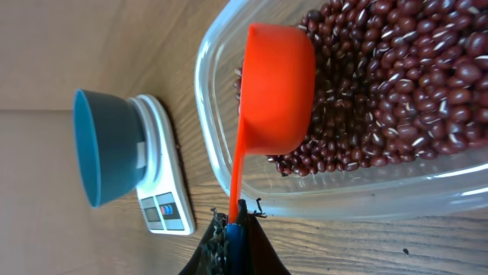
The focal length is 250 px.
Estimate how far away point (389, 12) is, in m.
0.113
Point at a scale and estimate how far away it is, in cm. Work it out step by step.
Pixel: (162, 191)
Edges: (138, 95), (172, 234)
Apparent span = sqrt((172 - 138)^2 + (234 - 95)^2) = 143 px
True span: about 21.1 cm
Distance = focal length * true span / apparent span = 250 * 21.1 / 143 = 36.9 cm
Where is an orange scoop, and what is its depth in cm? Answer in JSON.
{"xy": [278, 66], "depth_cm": 10.2}
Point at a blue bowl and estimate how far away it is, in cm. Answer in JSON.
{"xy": [109, 134], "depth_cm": 29.4}
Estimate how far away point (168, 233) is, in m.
0.376
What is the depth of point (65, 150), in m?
0.992
